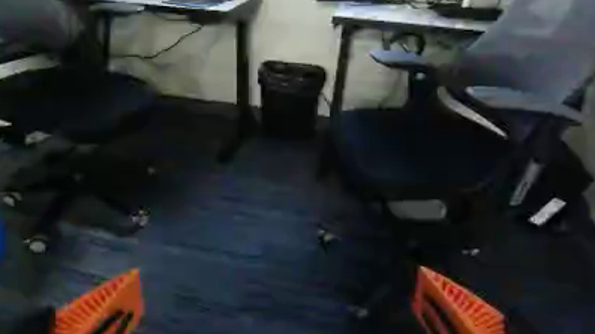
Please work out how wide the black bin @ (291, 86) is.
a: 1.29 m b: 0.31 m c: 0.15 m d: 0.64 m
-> b
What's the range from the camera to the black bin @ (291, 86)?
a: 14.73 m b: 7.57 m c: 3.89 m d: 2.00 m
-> d
